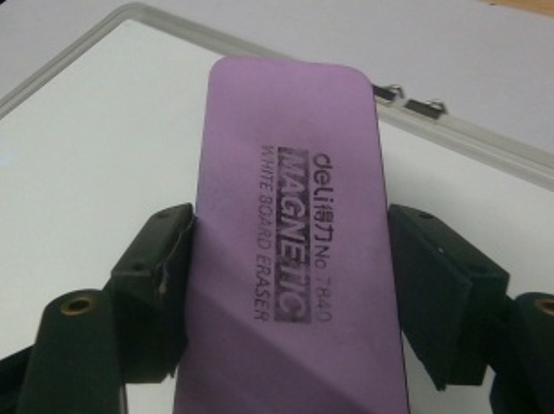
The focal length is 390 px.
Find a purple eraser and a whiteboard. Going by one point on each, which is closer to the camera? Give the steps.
Purple eraser: pixel (291, 364), depth ≈ 8.2 cm
Whiteboard: pixel (9, 232), depth ≈ 22.0 cm
Comparison: 8.2 < 22.0
Answer: purple eraser
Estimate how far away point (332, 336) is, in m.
0.084
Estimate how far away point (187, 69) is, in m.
0.257
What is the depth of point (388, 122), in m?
0.199
